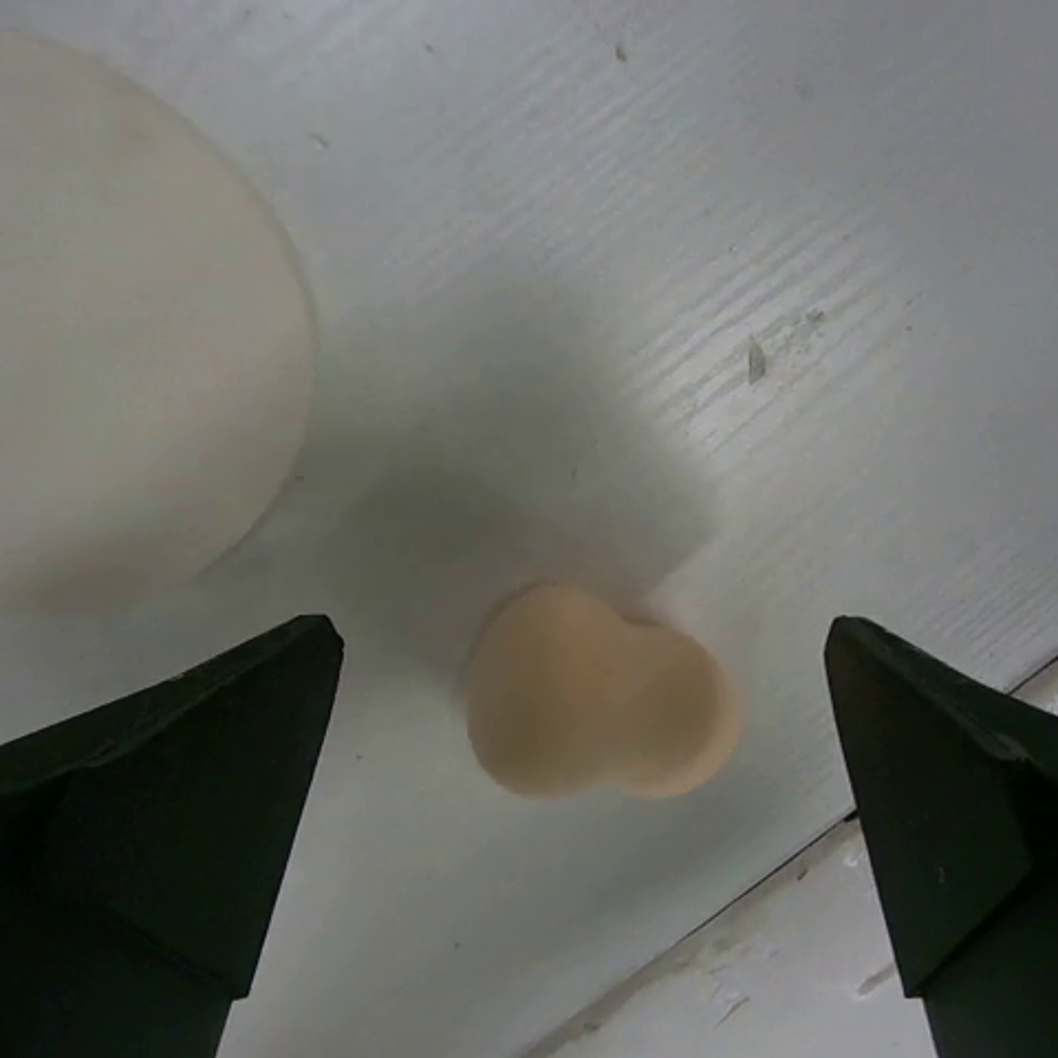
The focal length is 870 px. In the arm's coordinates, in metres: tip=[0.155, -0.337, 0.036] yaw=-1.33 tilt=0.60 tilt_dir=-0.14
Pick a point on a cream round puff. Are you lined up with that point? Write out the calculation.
Cream round puff: at (71, 329)
Spot straight below the gripper: (578, 603)
Error right in the image ≈ -0.080 m
Error up in the image ≈ 0.052 m
Image right, in the arm's axes = (cos(yaw), sin(yaw)) = (cos(-1.33), sin(-1.33)) = (0.238, -0.971)
Image up, in the arm's axes = (-sin(yaw), cos(yaw)) = (0.971, 0.238)
Move = error right × image right + error up × image up = -0.080 × (0.238, -0.971) + 0.052 × (0.971, 0.238) = (0.031, 0.090) m
New position = tip + move = (0.155, -0.337) + (0.031, 0.090) = (0.186, -0.247) m
Length of the move = √(0.031² + 0.090²) = 0.095 m
Lined up (within 0.02 m)? 0.095 ≥ 0.02, so no
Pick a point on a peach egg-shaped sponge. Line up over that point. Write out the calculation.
Peach egg-shaped sponge: at (596, 697)
Spot straight below the gripper: (578, 603)
Error right in the image ≈ 0.001 m
Error up in the image ≈ -0.016 m
Image right, in the arm's axes = (cos(yaw), sin(yaw)) = (cos(-1.33), sin(-1.33)) = (0.238, -0.971)
Image up, in the arm's axes = (-sin(yaw), cos(yaw)) = (0.971, 0.238)
Move = error right × image right + error up × image up = 0.001 × (0.238, -0.971) + (-0.016) × (0.971, 0.238) = (-0.015, -0.005) m
New position = tip + move = (0.155, -0.337) + (-0.015, -0.005) = (0.140, -0.342) m
Length of the move = √((-0.015)² + (-0.005)²) = 0.016 m
Lined up already (within 0.02 m)? 0.016 < 0.02, so yes
